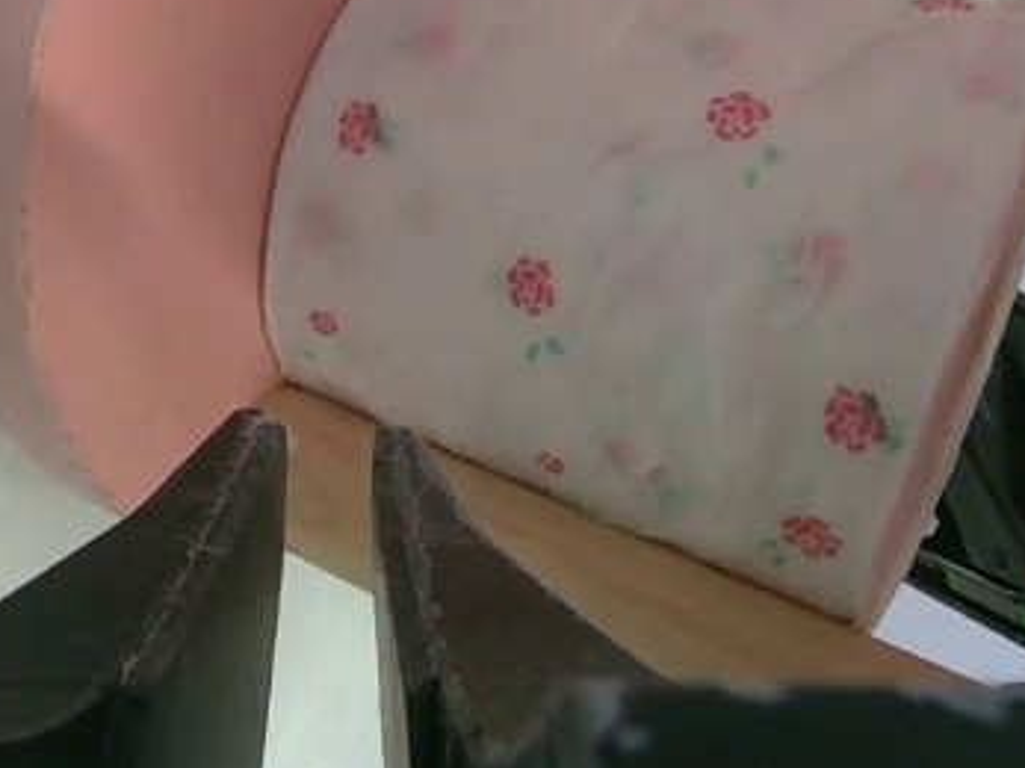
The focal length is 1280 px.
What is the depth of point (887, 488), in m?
0.184
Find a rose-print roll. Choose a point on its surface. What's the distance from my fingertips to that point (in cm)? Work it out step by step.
Where the fingertips would meet: pixel (324, 445), depth ≈ 14.9 cm
Rose-print roll: pixel (666, 172), depth ≈ 20.0 cm
Forward = object depth - fingertip depth = 20.0 - 14.9 = 5.1 cm
Right of the fingertips ≈ 5.2 cm
Down from the fingertips ≈ -3.7 cm
Straight-line distance = sqrt(forward^2 + right^2 + down^2) = sqrt(5.1^2 + 5.2^2 + (-3.7)^2) = 8.2 cm
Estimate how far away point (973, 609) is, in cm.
30.6
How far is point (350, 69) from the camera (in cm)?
22.7
